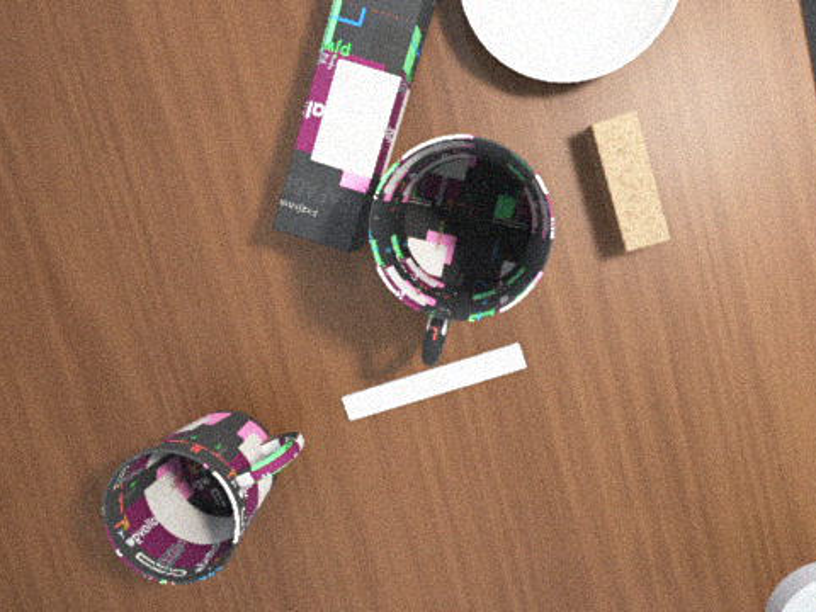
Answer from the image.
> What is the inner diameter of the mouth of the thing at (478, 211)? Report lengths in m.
Around 0.084 metres
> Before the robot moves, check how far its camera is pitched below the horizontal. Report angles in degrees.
Around 79 degrees
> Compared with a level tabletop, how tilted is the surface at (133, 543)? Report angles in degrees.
Around 87 degrees
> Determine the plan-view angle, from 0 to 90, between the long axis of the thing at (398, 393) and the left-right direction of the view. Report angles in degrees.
Around 19 degrees
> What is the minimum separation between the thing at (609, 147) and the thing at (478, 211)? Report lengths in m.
Around 0.042 metres
